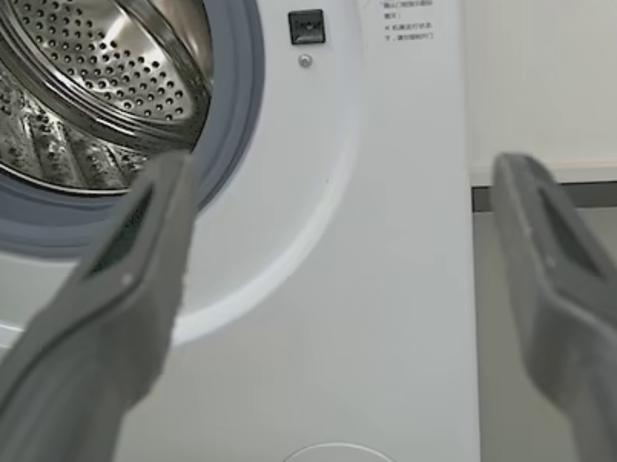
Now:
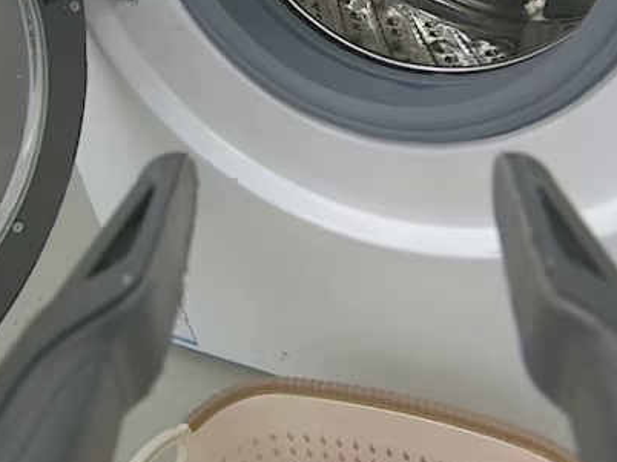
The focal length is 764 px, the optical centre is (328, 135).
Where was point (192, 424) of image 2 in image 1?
out of view
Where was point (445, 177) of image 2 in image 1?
hidden
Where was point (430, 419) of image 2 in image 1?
out of view
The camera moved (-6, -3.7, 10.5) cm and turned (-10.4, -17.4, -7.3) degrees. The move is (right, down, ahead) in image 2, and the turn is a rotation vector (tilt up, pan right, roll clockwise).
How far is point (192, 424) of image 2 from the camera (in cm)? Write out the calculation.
In image 1: out of view, so can't triangulate
Depth ~ 55.2 cm
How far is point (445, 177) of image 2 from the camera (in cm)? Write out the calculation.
In image 1: hidden, so can't triangulate
Depth ~ 52.6 cm
